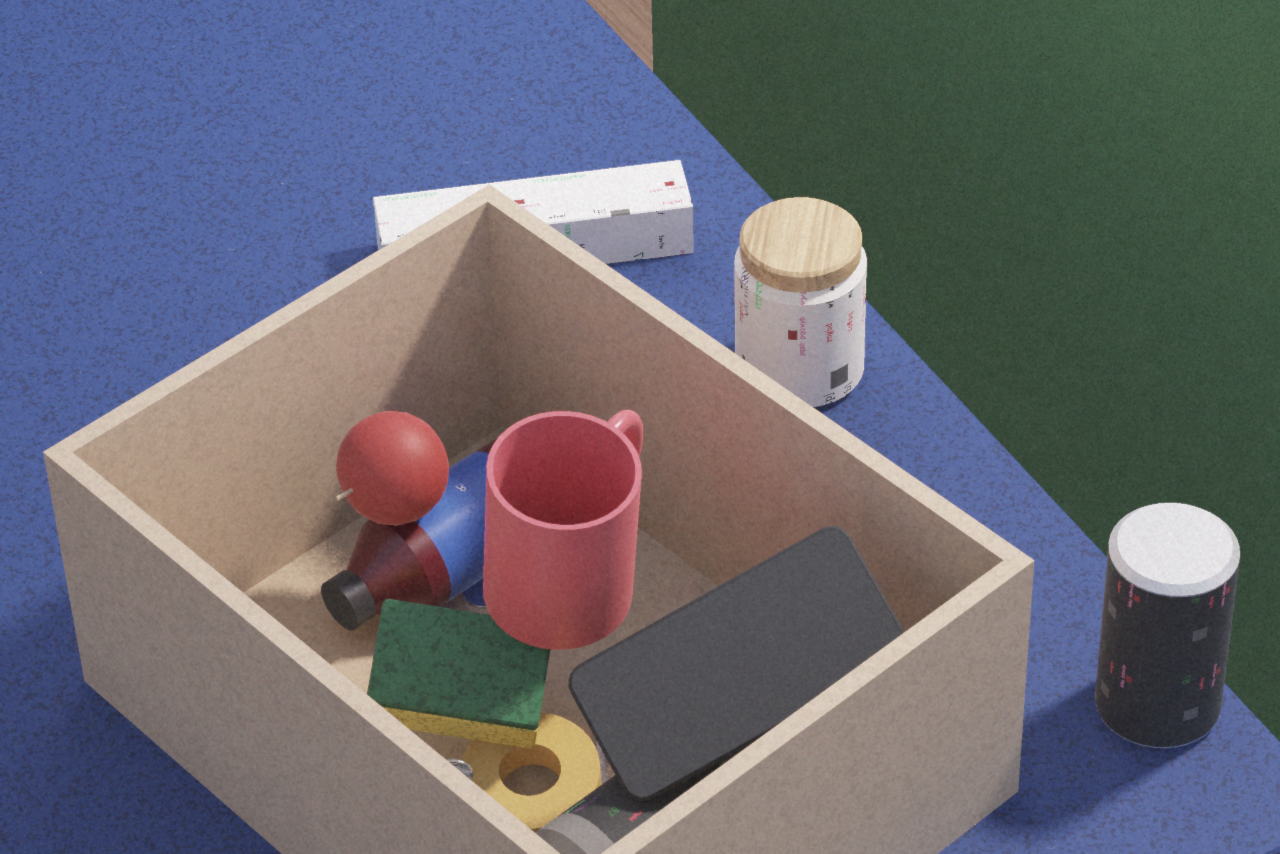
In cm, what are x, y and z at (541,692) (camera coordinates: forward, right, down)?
(192.8, -5.0, 13.5)

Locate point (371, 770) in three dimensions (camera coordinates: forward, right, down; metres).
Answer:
(1.801, -0.127, 0.163)

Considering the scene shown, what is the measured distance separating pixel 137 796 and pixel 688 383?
35.8 cm

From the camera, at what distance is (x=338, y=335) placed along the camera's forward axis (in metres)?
2.02

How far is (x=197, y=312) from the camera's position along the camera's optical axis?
224.3 cm

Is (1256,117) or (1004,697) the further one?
(1256,117)

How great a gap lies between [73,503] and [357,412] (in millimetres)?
202

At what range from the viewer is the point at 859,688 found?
1.78 m

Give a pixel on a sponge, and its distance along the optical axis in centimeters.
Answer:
[457,674], 192.8 centimeters

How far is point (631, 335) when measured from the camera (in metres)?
2.00

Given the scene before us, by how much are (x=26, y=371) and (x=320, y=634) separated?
0.936 ft

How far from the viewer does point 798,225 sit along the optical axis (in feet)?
6.98

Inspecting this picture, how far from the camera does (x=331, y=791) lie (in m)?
1.85

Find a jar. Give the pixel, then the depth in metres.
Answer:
(802, 297), 2.109 metres

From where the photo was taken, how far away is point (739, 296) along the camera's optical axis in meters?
2.14

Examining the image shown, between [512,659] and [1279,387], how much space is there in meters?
0.76

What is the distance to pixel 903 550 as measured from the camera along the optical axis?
190.6 centimetres

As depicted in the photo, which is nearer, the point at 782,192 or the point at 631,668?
the point at 631,668
